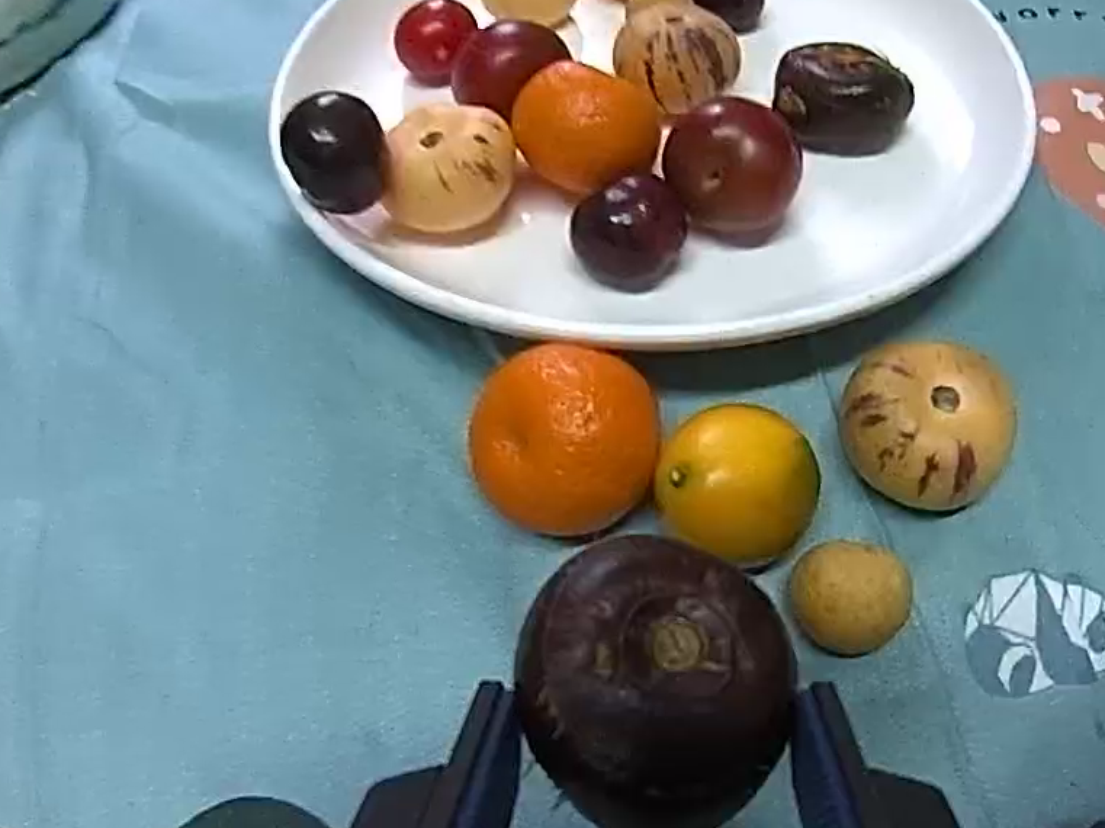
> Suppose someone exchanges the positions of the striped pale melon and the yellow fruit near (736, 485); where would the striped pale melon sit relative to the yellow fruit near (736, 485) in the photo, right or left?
Left.
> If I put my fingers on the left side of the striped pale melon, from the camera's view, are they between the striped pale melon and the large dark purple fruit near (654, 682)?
Yes.
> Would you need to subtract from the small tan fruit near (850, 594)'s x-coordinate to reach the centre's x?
Yes.
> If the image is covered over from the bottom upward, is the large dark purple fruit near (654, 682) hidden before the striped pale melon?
Yes.
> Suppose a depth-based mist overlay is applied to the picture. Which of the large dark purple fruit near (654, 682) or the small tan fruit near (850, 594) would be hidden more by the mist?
The small tan fruit.
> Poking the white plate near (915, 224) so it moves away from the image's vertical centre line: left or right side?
Left.
